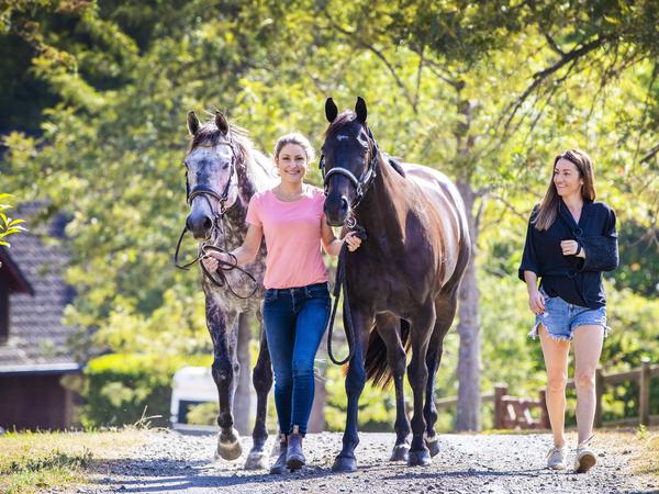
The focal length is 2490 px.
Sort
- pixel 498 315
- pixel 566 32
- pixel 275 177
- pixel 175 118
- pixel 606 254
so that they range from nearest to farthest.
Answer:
pixel 606 254 → pixel 275 177 → pixel 566 32 → pixel 175 118 → pixel 498 315

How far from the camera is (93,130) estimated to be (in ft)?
137

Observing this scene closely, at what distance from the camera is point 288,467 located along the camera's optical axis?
1577 cm

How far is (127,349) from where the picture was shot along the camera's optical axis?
151 ft

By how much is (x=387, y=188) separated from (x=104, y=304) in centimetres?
4016

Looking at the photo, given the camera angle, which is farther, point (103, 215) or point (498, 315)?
point (498, 315)

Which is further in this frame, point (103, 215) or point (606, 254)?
point (103, 215)

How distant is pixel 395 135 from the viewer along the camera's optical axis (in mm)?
32623

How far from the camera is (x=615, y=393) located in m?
55.5

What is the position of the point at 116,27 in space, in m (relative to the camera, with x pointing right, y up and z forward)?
(-3.62, 3.73, 42.52)

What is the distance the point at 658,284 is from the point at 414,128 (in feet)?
98.4

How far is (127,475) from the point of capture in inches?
671

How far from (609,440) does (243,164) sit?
4710mm

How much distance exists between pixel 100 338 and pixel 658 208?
22861 mm

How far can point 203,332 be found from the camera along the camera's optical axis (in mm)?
43914

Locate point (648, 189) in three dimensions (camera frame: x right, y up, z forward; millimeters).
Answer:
(3573, 646, 27924)

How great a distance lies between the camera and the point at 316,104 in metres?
34.2

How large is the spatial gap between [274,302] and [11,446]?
445cm

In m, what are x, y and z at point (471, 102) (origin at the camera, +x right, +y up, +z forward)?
(1.63, 1.66, 28.60)

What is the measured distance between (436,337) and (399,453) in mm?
2893

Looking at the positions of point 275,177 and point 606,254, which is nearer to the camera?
point 606,254

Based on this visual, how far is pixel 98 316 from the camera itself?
5211cm

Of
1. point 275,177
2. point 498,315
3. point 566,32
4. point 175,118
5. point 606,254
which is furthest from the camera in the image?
point 498,315
